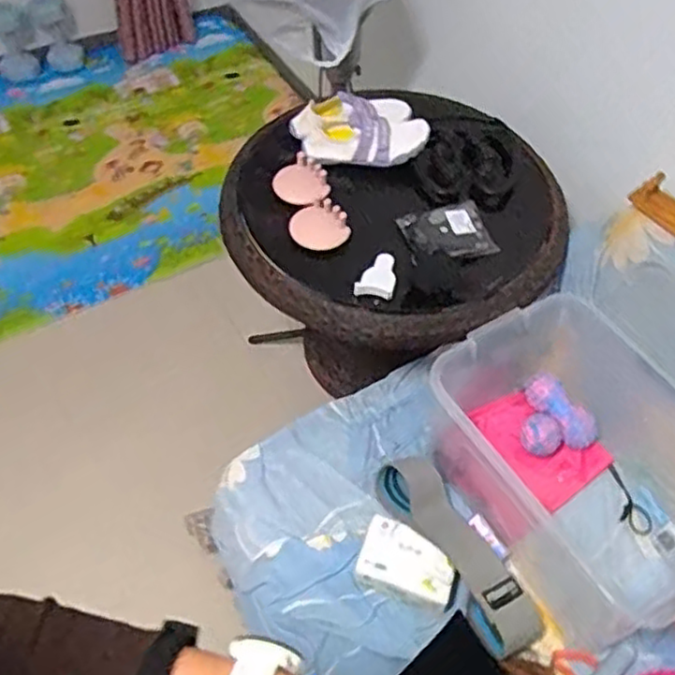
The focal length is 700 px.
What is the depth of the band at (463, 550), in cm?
103.9
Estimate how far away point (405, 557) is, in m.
1.02
